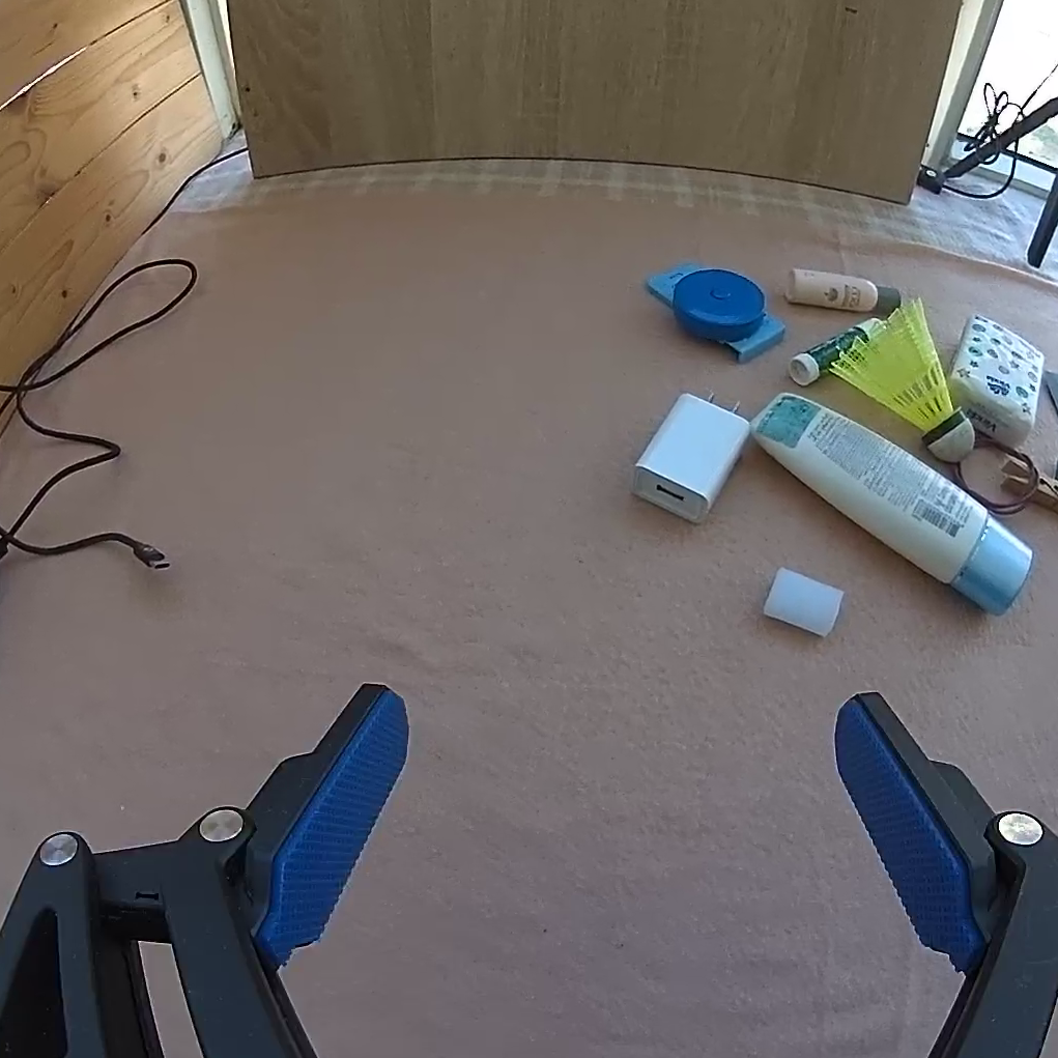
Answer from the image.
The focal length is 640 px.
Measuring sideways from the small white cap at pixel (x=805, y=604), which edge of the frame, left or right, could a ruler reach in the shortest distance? Right.
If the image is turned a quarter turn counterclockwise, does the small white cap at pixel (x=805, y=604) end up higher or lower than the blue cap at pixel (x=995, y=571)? Lower.
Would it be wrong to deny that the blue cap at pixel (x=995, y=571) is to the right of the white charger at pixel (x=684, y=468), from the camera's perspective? Yes.
